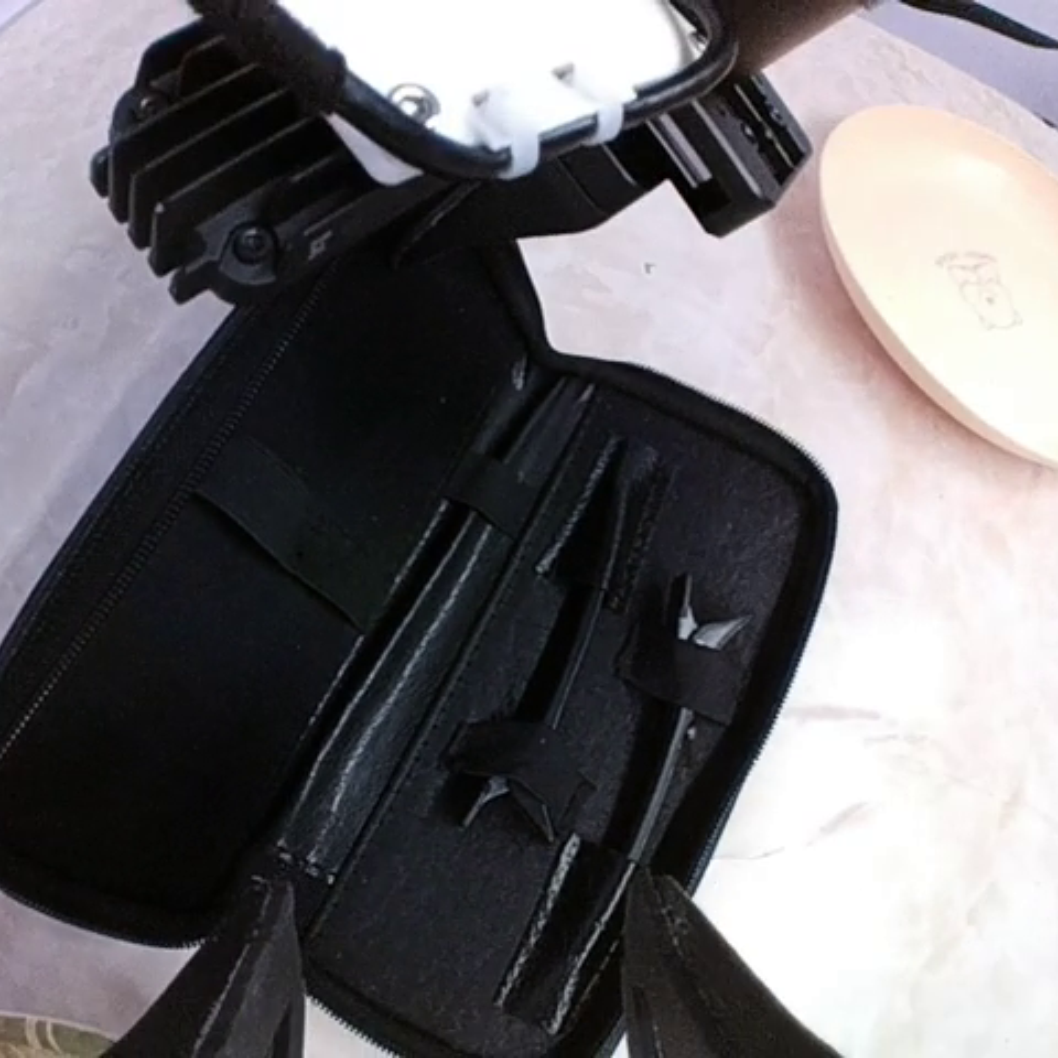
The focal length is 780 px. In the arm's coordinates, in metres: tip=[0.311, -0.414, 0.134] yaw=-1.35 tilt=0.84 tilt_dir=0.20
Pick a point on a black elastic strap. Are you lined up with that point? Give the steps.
Black elastic strap: pixel (252, 483)
Where the gripper would land, going straight down: (450, 870)
Offset right in the picture ≈ -0.044 m
Offset up in the picture ≈ 0.087 m
Picture right, in the arm's axes = (cos(yaw), sin(yaw)) = (cos(-1.35), sin(-1.35)) = (0.219, -0.976)
Picture up, in the arm's axes = (-sin(yaw), cos(yaw)) = (0.976, 0.219)
Move = offset right × picture right + offset up × picture up = -0.044 × (0.219, -0.976) + 0.087 × (0.976, 0.219) = (0.075, 0.062) m
New position = tip + move = (0.311, -0.414) + (0.075, 0.062) = (0.386, -0.352) m
Distance to move = √(0.075² + 0.062²) = 0.097 m
Lined up (within 0.02 m)? 0.097 ≥ 0.02, so no
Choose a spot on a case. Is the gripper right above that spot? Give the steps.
Case: pixel (397, 671)
Where the gripper would land, going straight down: (450, 870)
Offset right in the picture ≈ -0.014 m
Offset up in the picture ≈ 0.056 m
Picture right, in the arm's axes = (cos(yaw), sin(yaw)) = (cos(-1.35), sin(-1.35)) = (0.219, -0.976)
Picture up, in the arm's axes = (-sin(yaw), cos(yaw)) = (0.976, 0.219)
Move = offset right × picture right + offset up × picture up = -0.014 × (0.219, -0.976) + 0.056 × (0.976, 0.219) = (0.052, 0.026) m
New position = tip + move = (0.311, -0.414) + (0.052, 0.026) = (0.363, -0.388) m
Distance to move = √(0.052² + 0.026²) = 0.058 m
Lined up (within 0.02 m)? 0.058 ≥ 0.02, so no
